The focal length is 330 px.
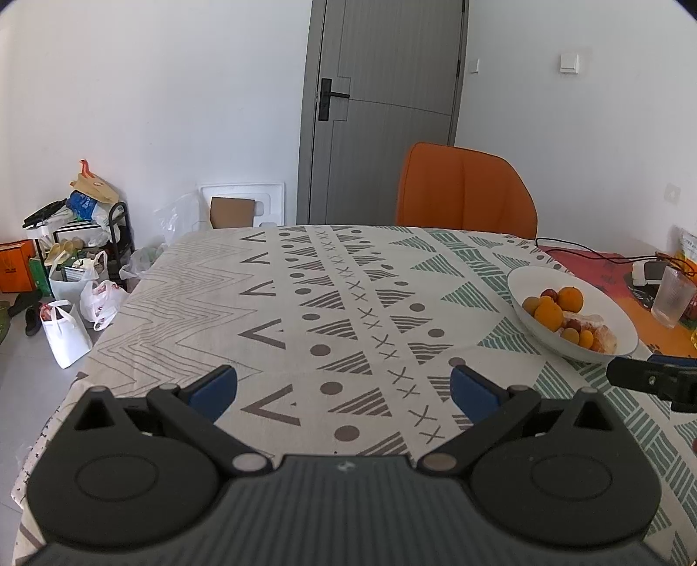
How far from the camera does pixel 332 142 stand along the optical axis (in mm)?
1590

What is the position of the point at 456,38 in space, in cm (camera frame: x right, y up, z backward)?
(63.9, 145.8, -136.9)

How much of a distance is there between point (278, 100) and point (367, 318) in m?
1.516

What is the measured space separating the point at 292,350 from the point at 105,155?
1.833 meters

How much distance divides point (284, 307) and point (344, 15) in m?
1.694

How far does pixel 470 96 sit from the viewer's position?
1.466 metres

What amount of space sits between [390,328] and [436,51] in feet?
5.937

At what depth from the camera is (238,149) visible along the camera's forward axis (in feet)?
4.975

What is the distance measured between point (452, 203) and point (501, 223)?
0.175m

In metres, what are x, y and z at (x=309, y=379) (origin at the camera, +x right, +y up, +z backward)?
(-0.030, -0.075, -0.265)

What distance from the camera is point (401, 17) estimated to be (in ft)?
4.161

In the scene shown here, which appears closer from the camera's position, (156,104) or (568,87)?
(568,87)

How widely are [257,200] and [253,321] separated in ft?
4.865

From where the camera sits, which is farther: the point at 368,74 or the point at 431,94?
the point at 431,94

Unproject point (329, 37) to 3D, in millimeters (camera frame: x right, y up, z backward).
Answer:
(-86, 1297, -1283)

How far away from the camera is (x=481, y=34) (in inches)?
48.37

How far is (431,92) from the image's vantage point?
153.0cm

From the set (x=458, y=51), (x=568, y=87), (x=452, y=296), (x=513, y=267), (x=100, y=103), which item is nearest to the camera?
(x=452, y=296)

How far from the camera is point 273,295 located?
0.363 meters

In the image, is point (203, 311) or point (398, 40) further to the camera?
point (398, 40)

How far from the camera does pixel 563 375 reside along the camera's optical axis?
28.2 centimetres

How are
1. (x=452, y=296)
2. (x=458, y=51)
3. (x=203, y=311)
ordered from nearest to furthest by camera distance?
(x=203, y=311) → (x=452, y=296) → (x=458, y=51)

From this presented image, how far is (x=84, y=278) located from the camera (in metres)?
1.170
